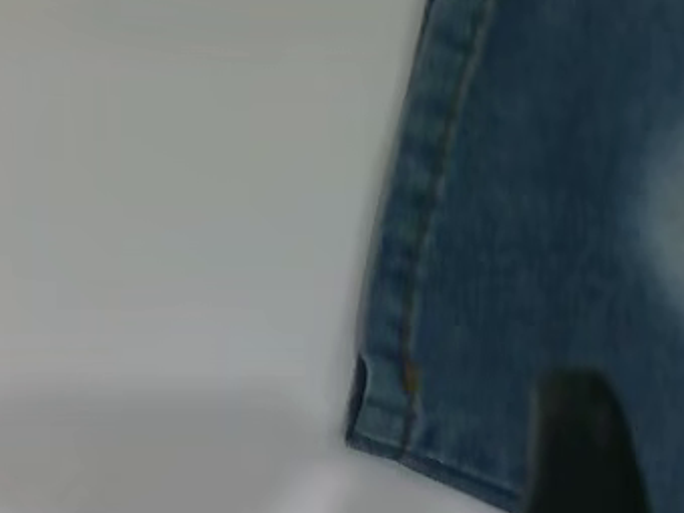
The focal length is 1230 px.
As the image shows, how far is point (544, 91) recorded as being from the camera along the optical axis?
15.86 inches

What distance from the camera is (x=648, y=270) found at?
39.3 centimetres

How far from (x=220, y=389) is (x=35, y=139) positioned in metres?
0.097

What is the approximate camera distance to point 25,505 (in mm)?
363

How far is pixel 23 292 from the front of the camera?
1.231ft

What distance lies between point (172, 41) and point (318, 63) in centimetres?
4.8

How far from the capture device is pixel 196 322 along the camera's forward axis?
379mm

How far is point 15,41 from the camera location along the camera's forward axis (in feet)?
1.286

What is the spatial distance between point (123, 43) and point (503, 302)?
14.7 centimetres

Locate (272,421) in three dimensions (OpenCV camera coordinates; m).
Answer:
(-0.021, 0.050, 0.375)

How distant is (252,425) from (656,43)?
18.5 cm

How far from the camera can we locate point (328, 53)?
0.403 metres

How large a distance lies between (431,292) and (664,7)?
0.130 m

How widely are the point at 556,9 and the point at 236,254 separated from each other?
136mm

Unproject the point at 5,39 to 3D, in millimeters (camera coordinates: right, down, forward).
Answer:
(-106, -69, 392)

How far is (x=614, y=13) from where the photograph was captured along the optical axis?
0.411m

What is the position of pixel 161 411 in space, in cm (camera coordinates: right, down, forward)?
(-5.3, 4.6, 37.2)

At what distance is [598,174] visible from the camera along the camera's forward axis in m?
0.398
